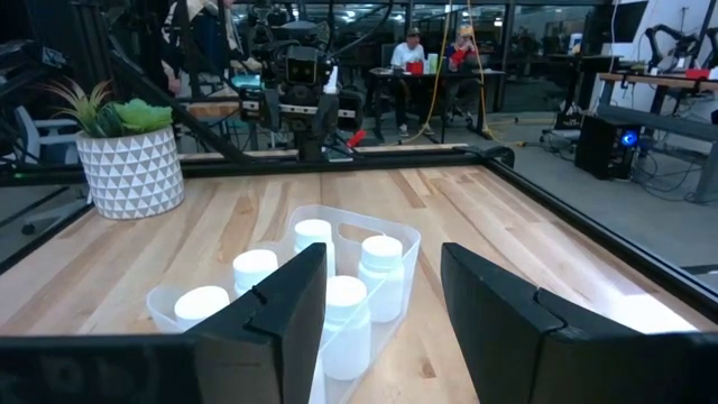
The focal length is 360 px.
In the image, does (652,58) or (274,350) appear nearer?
(274,350)

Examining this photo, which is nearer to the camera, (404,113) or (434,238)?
(434,238)

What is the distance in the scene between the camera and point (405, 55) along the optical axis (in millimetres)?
3588

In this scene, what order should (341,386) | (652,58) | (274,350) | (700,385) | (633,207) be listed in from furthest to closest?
(652,58), (633,207), (341,386), (274,350), (700,385)

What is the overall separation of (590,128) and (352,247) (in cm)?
344.5

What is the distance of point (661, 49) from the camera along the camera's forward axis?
10.162ft

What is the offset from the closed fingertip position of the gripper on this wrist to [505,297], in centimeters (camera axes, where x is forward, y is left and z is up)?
(-3.8, -1.9, 0.0)

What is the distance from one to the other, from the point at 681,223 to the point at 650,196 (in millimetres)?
447

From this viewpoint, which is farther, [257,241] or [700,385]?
[257,241]

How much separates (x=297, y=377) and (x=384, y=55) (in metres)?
4.09

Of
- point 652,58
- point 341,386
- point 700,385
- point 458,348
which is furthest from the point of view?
point 652,58

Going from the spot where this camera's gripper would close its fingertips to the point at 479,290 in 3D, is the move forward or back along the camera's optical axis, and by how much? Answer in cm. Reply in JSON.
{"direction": "back", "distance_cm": 2.9}

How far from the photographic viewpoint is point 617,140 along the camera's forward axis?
2840 mm

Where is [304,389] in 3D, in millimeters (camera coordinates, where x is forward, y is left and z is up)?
(80, 12, -41)

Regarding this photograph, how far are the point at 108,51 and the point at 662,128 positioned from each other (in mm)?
3406

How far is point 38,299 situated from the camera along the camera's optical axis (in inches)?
14.77

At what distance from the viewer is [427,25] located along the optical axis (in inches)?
148.55

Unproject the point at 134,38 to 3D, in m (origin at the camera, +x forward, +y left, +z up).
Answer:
(1.668, 1.033, 0.759)

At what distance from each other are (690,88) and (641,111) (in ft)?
1.64

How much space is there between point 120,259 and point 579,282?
21.11 inches

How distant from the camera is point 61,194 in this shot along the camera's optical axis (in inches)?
27.69

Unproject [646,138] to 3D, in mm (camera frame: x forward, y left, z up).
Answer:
(2951, -2371, 527)

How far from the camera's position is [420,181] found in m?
0.70

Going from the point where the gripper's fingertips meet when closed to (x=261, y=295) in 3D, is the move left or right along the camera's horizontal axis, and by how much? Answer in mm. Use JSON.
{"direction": "left", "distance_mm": 29}

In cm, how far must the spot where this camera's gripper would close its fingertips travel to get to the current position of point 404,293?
22.4

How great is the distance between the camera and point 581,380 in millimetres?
51

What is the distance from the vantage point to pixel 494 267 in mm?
86
